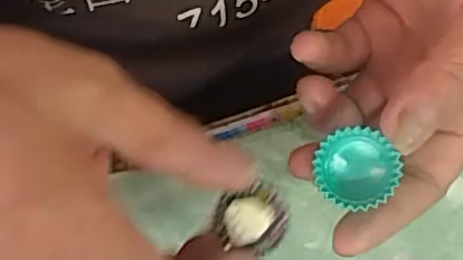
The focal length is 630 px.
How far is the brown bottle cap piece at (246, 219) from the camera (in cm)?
23.6
